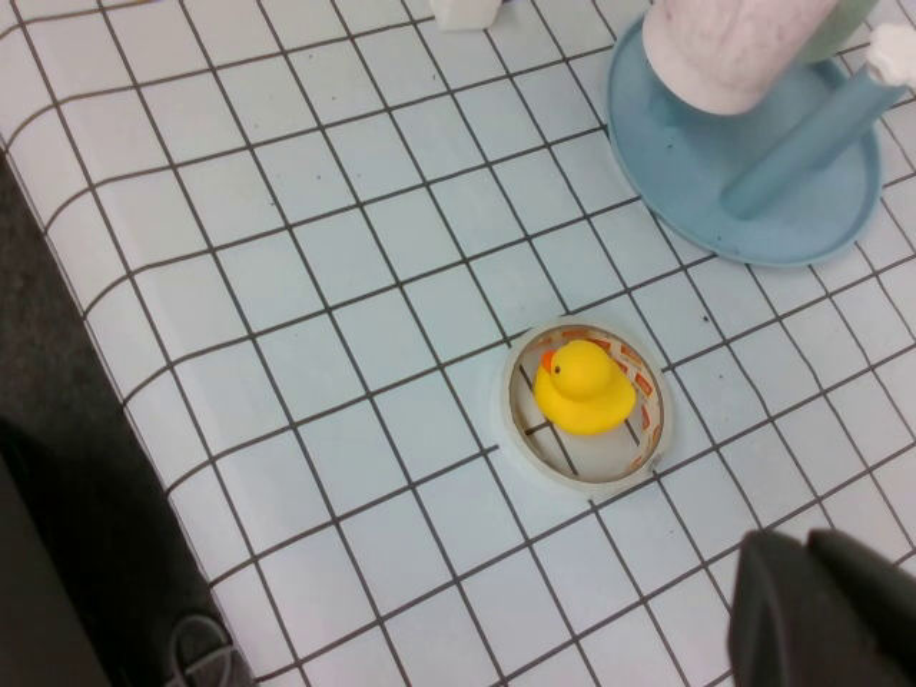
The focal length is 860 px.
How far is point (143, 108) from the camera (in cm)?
44.1
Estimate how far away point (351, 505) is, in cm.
40.0
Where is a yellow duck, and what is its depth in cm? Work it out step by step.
Location: (583, 392)
Edge pixels: (553, 351), (608, 429)
Apparent size = sqrt((608 - 553)^2 + (429 - 351)^2) = 95 px
True size ≈ 4.9 cm
Distance from the camera = focal length * true size / apparent size = 860 * 4.9 / 95 = 44.4 cm
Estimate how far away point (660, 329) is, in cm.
47.3
